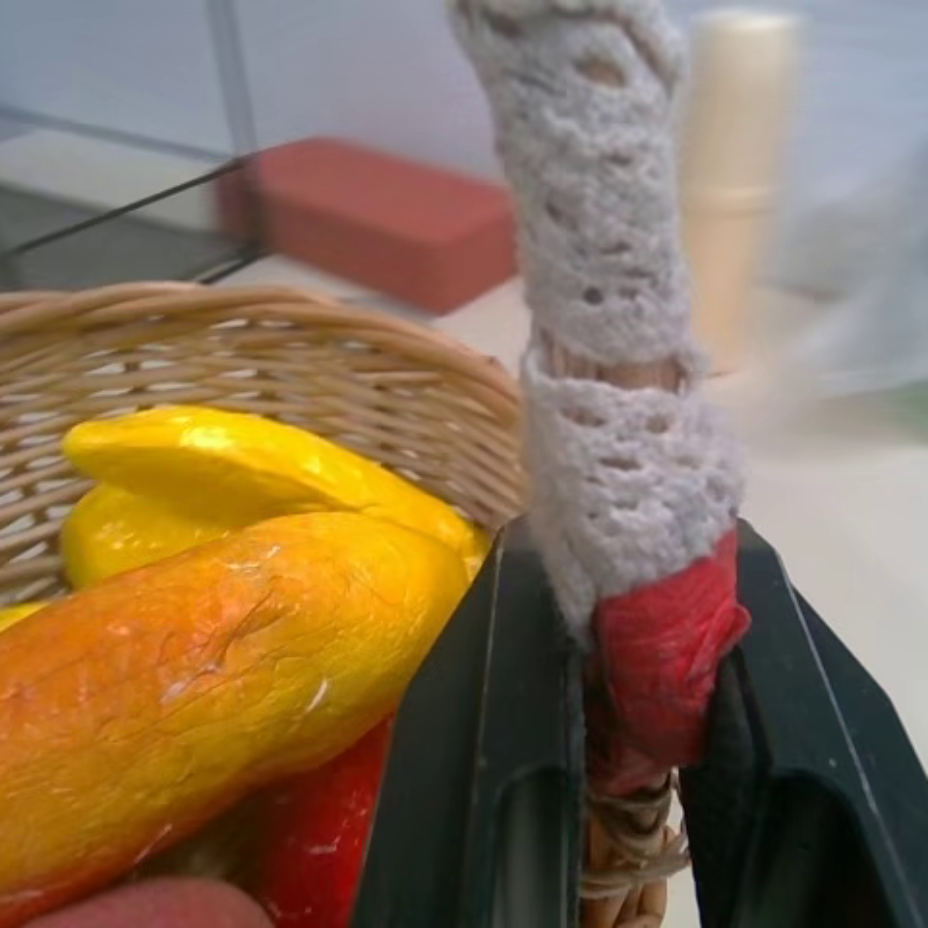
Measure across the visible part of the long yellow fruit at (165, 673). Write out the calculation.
Real span ≈ 4.4 cm
Endpoints: (113, 579), (235, 799)
Apparent span = √((235 − 113)² + (799 − 579)²) = 252 px
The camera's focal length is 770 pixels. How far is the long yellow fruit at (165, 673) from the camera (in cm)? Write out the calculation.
Depth = focal length × real span ÷ apparent span = 770 × 4.4 ÷ 252 = 13.4 cm
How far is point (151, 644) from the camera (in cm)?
12.7
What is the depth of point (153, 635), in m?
0.127
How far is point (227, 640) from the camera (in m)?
0.129
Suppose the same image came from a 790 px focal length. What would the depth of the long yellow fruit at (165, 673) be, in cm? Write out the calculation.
Depth = focal length × real span ÷ apparent span = 790 × 4.4 ÷ 252 = 13.8 cm
